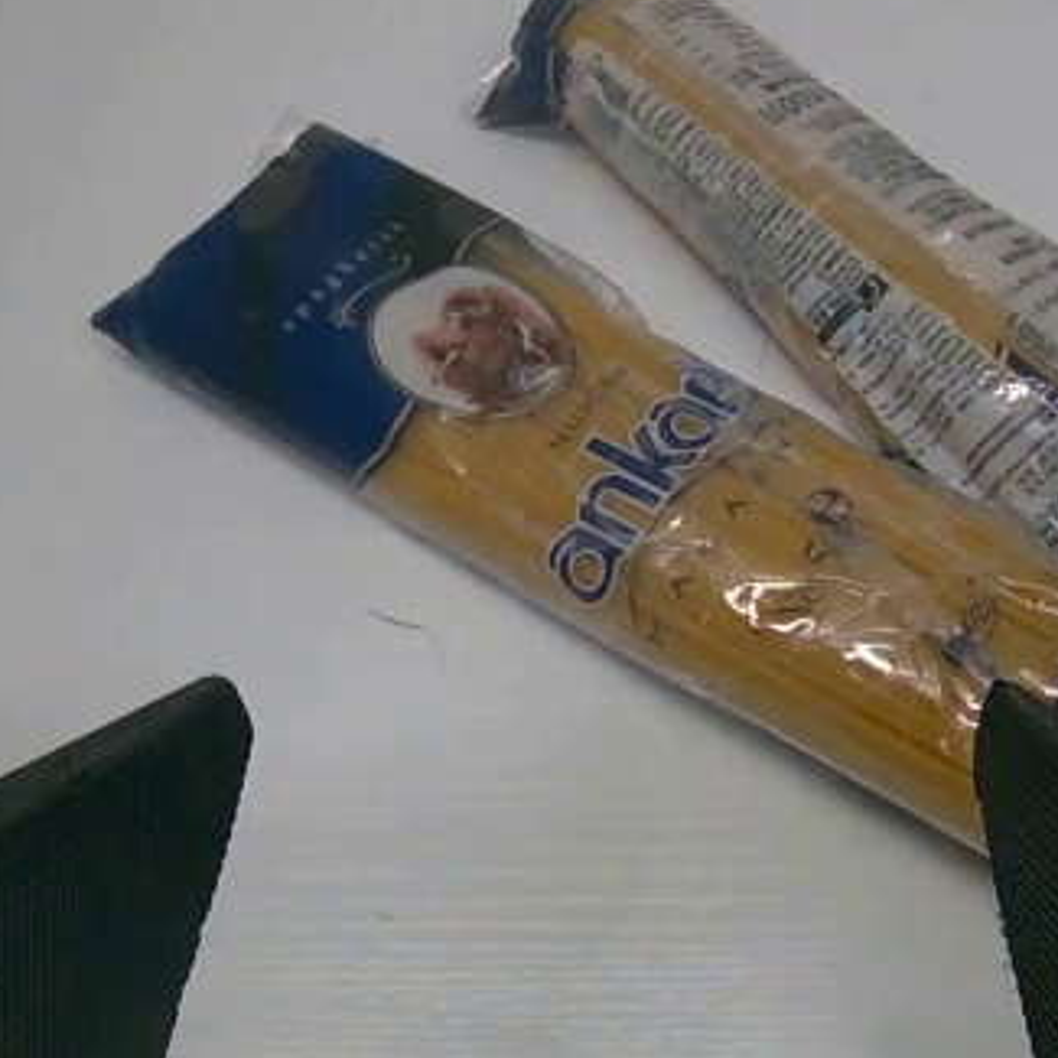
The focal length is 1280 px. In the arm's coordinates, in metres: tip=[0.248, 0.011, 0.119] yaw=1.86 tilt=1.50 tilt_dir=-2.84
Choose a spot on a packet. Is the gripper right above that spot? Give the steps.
Packet: pixel (418, 343)
Going straight down, the gripper lands at: (657, 993)
Offset right in the picture: about -0.055 m
Offset up in the picture: about 0.138 m
Picture right, in the arm's axes = (cos(yaw), sin(yaw)) = (cos(1.86), sin(1.86)) = (-0.285, 0.958)
Picture up, in the arm's axes = (-sin(yaw), cos(yaw)) = (-0.958, -0.285)
Move = offset right * picture right + offset up * picture up = -0.055 * (-0.285, 0.958) + 0.138 * (-0.958, -0.285) = (-0.117, -0.092) m
New position = tip + move = (0.248, 0.011) + (-0.117, -0.092) = (0.131, -0.081) m
Length of the move = sqrt((-0.117)^2 + (-0.092)^2) = 0.149 m
Lined up (within 0.02 m)? 0.149 >= 0.02, so no
